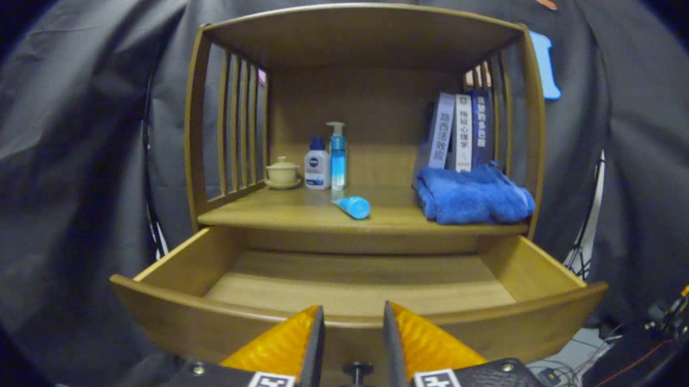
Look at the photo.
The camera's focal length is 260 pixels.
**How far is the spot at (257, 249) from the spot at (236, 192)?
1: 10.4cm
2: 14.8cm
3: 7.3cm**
2

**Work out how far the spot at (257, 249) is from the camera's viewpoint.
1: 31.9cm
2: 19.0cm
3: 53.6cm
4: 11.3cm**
3

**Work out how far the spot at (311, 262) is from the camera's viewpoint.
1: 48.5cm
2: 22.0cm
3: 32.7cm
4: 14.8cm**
1

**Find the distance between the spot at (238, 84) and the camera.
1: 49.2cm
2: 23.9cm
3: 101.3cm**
1

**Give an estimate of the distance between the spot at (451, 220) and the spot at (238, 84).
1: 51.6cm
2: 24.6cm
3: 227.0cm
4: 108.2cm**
1

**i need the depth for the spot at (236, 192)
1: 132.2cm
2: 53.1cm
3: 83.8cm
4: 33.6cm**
2

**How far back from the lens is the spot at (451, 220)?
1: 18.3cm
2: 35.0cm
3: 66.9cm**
2

